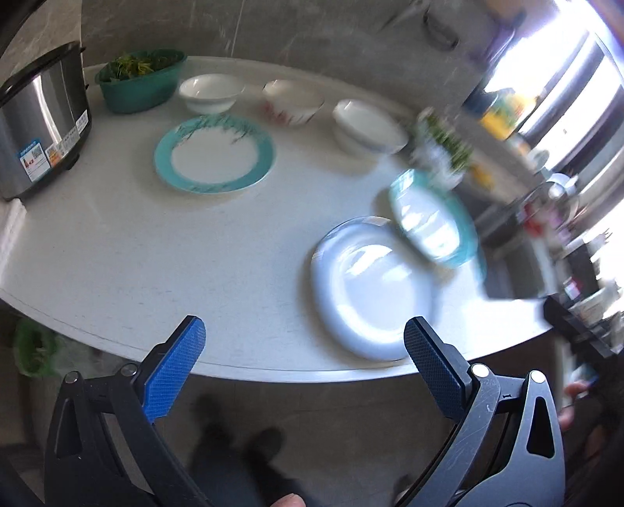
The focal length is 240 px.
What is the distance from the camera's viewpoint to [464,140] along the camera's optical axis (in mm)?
549

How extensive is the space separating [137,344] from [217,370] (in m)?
0.10

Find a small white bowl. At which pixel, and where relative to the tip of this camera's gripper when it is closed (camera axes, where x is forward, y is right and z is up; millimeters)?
[211,92], offset (247, -183, 359)

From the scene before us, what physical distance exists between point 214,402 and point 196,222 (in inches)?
35.48

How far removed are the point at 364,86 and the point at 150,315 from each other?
0.61 meters

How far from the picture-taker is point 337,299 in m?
0.29

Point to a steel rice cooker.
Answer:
[37,129]

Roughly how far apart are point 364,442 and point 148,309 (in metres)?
1.23

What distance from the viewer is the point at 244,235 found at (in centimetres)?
29.3

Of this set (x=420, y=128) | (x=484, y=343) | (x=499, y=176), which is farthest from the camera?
(x=499, y=176)

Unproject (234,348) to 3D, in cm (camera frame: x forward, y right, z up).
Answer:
(23.5, -7.2, -9.9)

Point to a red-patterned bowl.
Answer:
(293,101)

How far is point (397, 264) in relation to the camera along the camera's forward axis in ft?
1.11

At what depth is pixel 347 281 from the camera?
30.4 cm

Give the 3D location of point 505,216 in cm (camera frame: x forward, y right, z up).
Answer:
(67.8, 78.6, 14.7)

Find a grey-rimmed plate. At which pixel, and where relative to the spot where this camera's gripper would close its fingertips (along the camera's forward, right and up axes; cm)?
(371, 287), offset (17.9, 9.1, -0.9)

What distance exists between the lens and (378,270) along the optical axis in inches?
12.75

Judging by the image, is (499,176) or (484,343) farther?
(499,176)

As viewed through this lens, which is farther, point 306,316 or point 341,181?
point 341,181

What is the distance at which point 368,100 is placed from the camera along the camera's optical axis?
19.08 inches

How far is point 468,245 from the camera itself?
1.311 ft

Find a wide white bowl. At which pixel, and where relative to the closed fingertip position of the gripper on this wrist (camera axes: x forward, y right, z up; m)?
(369, 127), offset (0.352, 0.152, 0.325)

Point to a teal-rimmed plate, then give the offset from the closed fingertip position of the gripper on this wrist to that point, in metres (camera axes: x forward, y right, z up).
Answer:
(433,218), offset (0.278, 0.250, 0.102)
